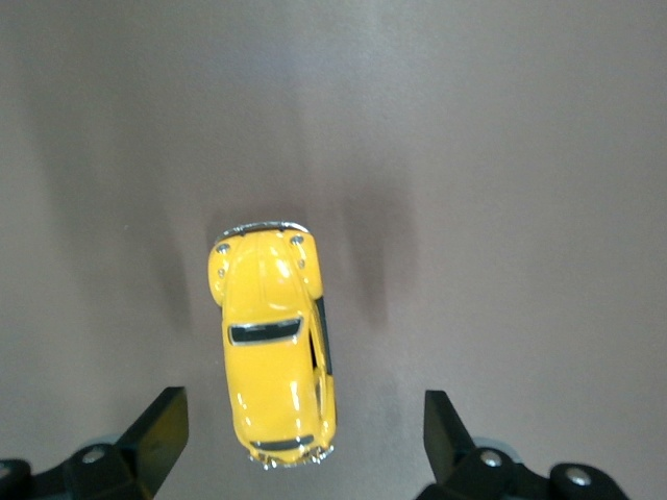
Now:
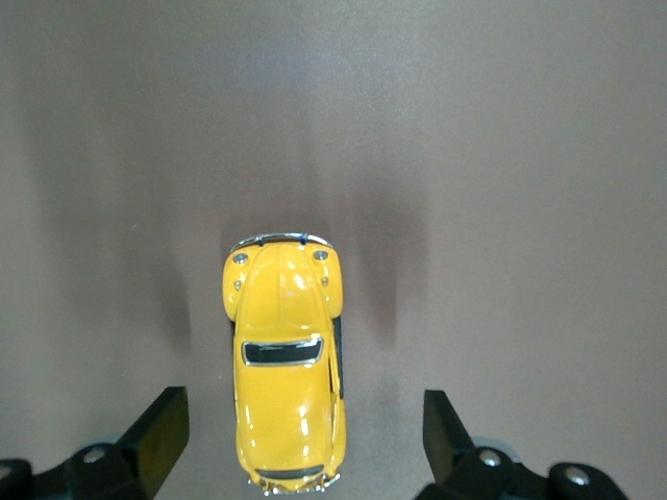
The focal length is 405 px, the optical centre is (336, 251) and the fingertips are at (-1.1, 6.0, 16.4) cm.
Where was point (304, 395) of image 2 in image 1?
[287, 370]
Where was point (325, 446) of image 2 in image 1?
[313, 417]
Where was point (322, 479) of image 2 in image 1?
[317, 452]
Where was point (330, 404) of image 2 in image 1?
[314, 377]
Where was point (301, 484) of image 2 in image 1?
[298, 457]
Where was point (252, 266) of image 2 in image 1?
[234, 254]
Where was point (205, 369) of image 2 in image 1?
[204, 355]
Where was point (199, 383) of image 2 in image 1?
[199, 369]
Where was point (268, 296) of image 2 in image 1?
[249, 281]
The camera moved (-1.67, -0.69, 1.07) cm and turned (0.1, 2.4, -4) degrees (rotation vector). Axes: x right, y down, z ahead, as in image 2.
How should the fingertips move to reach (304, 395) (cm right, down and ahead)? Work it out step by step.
Match in image 1: (287, 370)
Lens distortion: small
With the camera's turn undone = (287, 370) rotated by (-0.1, -2.4, 4) degrees = (261, 367)
Shift in x = 261 − 304 = -43 px
Pixels from centre = 261 − 336 = -75 px
Depth = (focal length × move right − pixels from centre × move ahead) ÷ shift = (405 × (-1.67) − (-75) × 1.07) ÷ (-43) = (-676.35 − (-80.25)) ÷ (-43) = -596.1 ÷ (-43) = 13.9 cm
Right of the camera = (x − centre x) × depth ÷ focal length = (304 − 336) × 13.9 ÷ 405 = -1.1 cm
Down from the camera = (y − centre y) × depth ÷ focal length = (395 − 251) × 13.9 ÷ 405 = 4.9 cm
Offset = (right, down, depth) − fingertips = (-1.1, 4.9, 13.9) − (-1.1, 6.0, 16.4) = (0.0, -1.1, -2.5) cm
Between the fingers? maybe
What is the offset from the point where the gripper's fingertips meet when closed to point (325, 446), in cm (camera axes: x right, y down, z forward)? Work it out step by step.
Match in image 1: (313, 417)
Lens distortion: small
With the camera's turn undone = (313, 417) rotated by (-0.1, -2.4, 4) degrees = (284, 416)
Shift in x = 284 − 325 = -41 px
Pixels from centre = 284 − 336 = -52 px
Depth = (focal length × move right − pixels from centre × move ahead) ÷ shift = (405 × (-1.67) − (-52) × 1.07) ÷ (-41) = (-676.35 − (-55.64)) ÷ (-41) = -620.71 ÷ (-41) = 15.1 cm
Right of the camera = (x − centre x) × depth ÷ focal length = (325 − 336) × 15.1 ÷ 405 = -0.4 cm
Down from the camera = (y − centre y) × depth ÷ focal length = (446 − 251) × 15.1 ÷ 405 = 7.3 cm
Offset = (right, down, depth) − fingertips = (-0.4, 7.3, 15.1) − (-1.1, 6.0, 16.4) = (0.7, 1.3, -1.3) cm
Between the fingers? maybe
